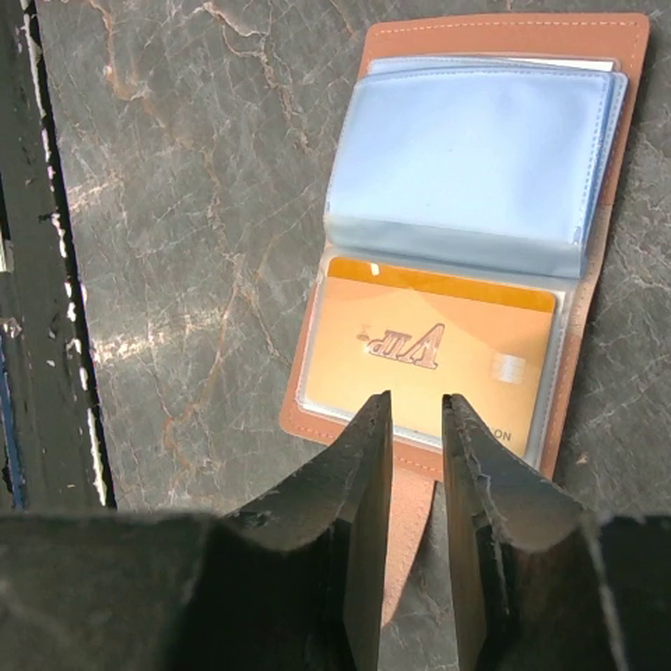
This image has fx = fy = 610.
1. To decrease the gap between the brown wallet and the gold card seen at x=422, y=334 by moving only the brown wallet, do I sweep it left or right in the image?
Left.
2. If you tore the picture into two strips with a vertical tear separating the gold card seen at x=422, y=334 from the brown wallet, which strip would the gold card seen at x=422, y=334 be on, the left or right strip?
Left.
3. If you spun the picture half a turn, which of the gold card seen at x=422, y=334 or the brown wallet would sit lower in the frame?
The brown wallet.
